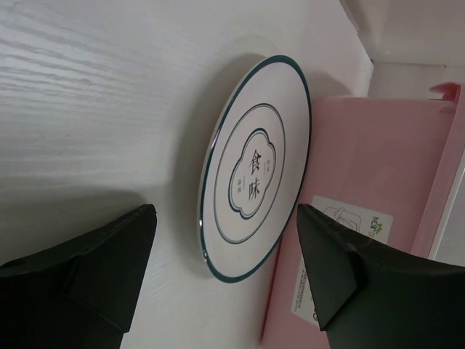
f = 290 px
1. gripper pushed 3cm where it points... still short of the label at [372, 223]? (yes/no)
yes
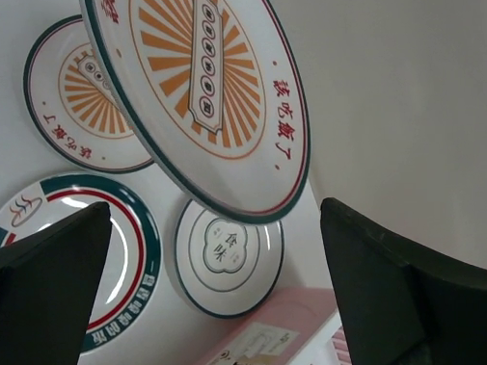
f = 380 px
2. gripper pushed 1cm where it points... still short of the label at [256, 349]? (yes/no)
yes
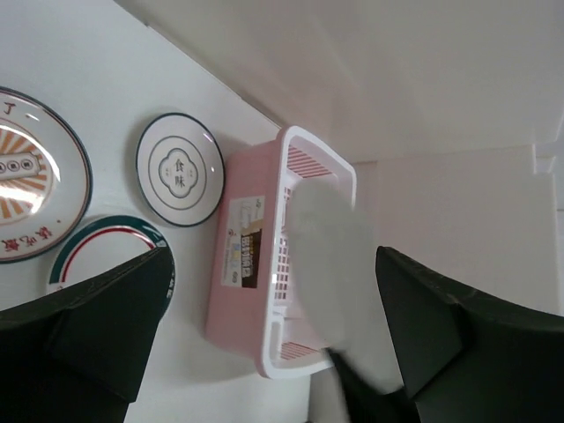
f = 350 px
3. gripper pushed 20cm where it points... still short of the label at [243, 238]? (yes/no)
yes
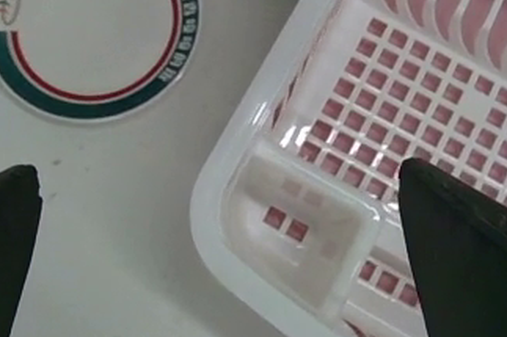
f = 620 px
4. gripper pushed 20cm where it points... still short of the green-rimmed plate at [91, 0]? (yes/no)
yes
